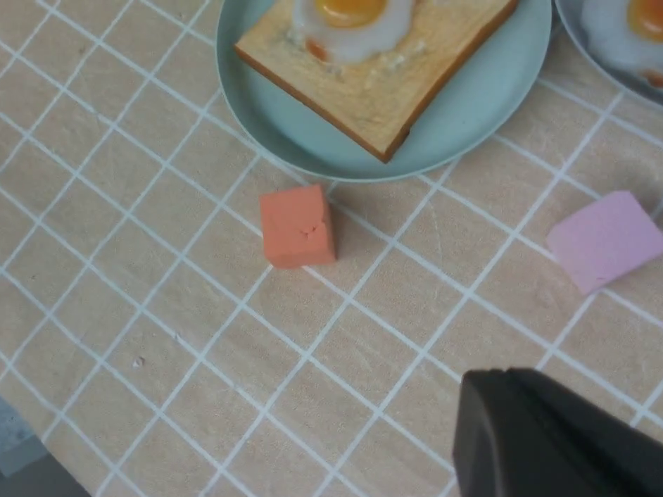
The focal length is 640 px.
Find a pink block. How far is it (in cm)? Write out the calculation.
Position in the image: (606, 240)
Edges: (587, 206), (624, 273)
Apparent span = √((624 - 587)² + (273 - 206)²) = 77 px
True span ≈ 3.5 cm
Distance from the camera = focal length × true span / apparent span = 640 × 3.5 / 77 = 29.1 cm
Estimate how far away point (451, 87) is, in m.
0.362
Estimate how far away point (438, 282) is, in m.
0.343
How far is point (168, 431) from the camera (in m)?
0.364
